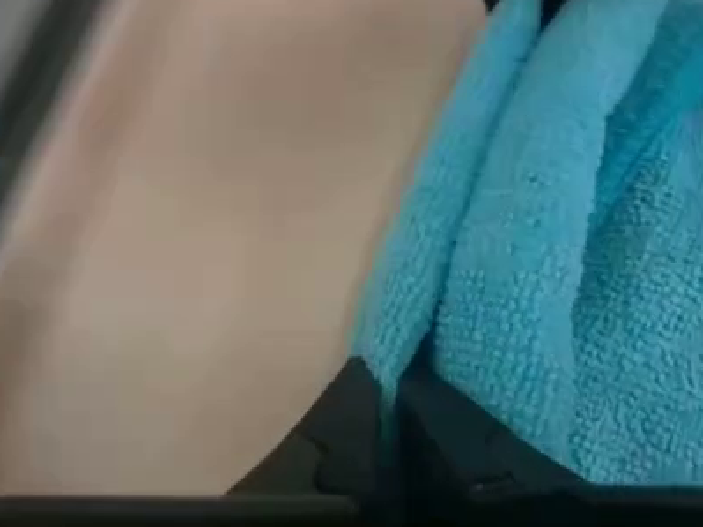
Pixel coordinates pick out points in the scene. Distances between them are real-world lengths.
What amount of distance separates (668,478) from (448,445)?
6.0 cm

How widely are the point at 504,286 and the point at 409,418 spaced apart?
0.032 m

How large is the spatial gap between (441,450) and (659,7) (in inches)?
4.35

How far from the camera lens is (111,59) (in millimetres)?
159

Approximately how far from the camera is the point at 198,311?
12.8 centimetres

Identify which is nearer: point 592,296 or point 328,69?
point 592,296

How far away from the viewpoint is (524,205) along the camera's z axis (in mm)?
105

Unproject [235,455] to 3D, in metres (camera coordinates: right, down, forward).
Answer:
(-0.024, 0.040, 0.116)

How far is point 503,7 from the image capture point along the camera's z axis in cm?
12.5

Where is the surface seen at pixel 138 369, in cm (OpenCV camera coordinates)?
(-4.8, 2.4, 12.5)

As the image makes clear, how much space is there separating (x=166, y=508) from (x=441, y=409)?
5.3 centimetres

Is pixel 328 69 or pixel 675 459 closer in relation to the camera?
pixel 675 459

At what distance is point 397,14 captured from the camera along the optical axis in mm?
155

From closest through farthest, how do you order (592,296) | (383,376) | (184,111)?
(383,376), (592,296), (184,111)

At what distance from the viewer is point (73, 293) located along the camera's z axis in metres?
0.133

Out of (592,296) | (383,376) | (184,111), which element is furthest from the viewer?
(184,111)

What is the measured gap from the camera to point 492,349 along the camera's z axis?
0.314ft

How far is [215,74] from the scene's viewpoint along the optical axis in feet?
0.503

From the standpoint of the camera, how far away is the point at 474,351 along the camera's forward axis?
0.316 ft

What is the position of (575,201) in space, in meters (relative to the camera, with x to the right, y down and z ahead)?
(0.040, -0.011, 0.106)

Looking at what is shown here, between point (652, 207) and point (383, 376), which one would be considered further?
point (652, 207)

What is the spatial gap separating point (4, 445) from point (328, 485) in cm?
9.8

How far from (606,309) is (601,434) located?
24 millimetres
